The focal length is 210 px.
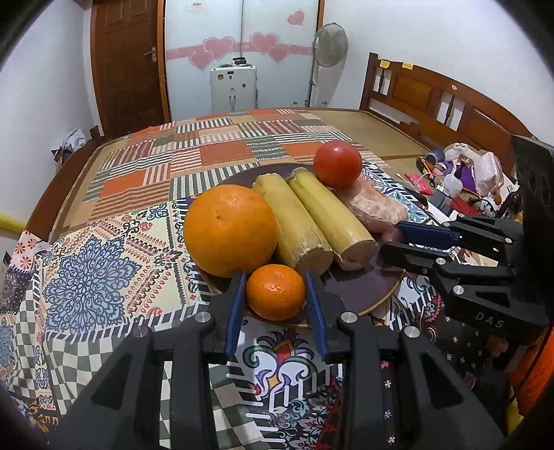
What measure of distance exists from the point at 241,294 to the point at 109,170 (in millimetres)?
902

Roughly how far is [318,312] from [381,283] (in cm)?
8.4

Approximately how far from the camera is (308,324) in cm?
11.6

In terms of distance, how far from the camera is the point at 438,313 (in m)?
0.139

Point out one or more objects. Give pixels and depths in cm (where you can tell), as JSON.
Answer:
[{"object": "door", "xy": [128, 62]}, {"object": "pink sweet potato", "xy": [375, 207], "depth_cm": 18.0}, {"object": "tomato", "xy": [337, 164], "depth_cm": 18.2}, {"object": "tangerine", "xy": [275, 292], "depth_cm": 10.5}, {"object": "dark round plate", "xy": [367, 287], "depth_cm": 14.3}, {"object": "patchwork cloth", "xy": [214, 152], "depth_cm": 72.4}]

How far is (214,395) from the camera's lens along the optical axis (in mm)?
98

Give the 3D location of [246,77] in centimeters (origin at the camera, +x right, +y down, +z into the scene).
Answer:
(-23.7, -111.5, 134.2)

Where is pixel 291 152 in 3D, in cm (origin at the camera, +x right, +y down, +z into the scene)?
(5.0, -25.9, 74.7)

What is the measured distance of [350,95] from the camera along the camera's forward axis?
1.563 m

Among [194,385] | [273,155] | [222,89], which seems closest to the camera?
[194,385]

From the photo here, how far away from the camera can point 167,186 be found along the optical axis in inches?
22.42

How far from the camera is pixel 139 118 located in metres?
1.881

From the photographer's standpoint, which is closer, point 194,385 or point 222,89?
point 194,385

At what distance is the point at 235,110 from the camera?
1521mm

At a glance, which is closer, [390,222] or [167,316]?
[167,316]

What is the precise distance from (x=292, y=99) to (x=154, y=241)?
2211mm

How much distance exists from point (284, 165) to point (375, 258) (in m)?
0.153

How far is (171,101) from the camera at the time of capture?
1539 mm
